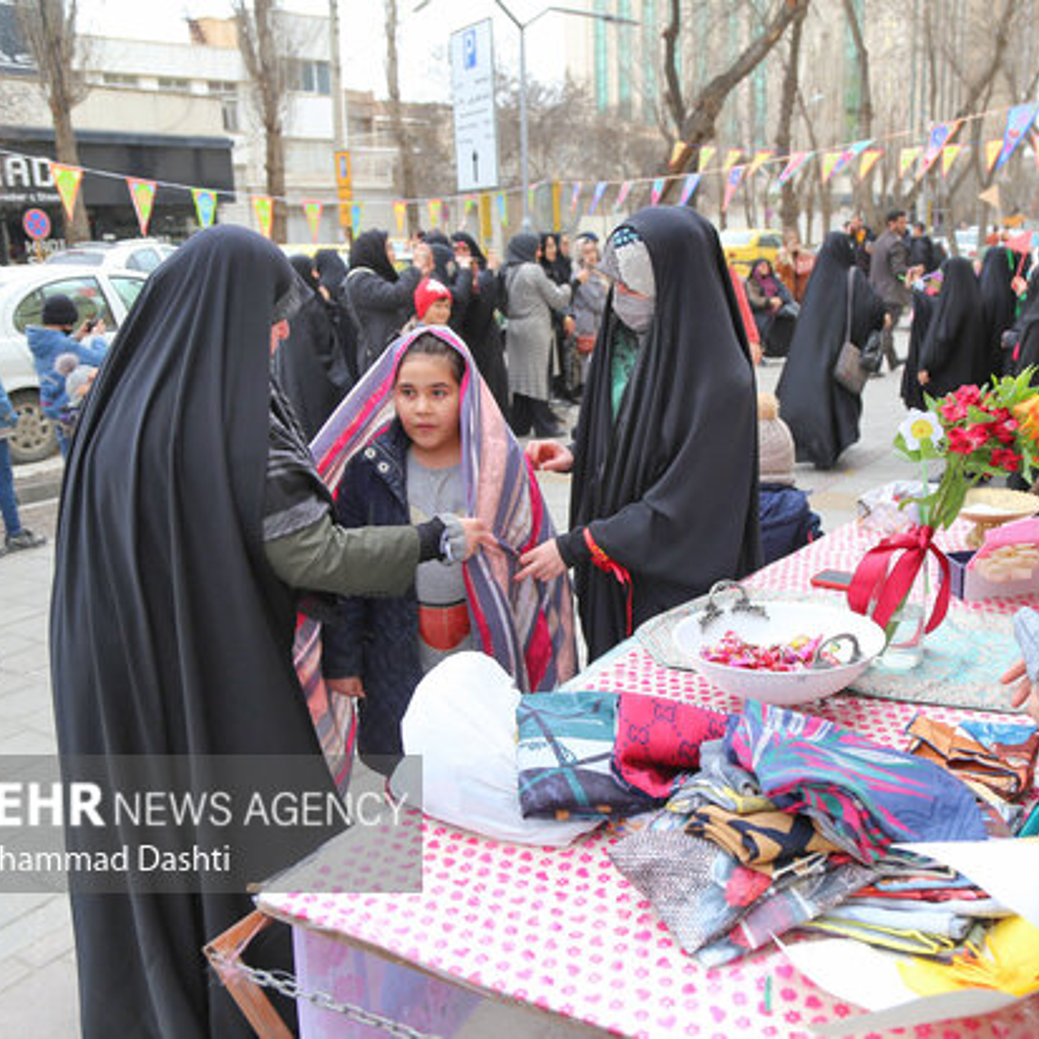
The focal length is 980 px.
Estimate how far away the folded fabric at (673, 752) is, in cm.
168.3
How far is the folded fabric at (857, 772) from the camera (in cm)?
147.2
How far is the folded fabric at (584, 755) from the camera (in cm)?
164.6
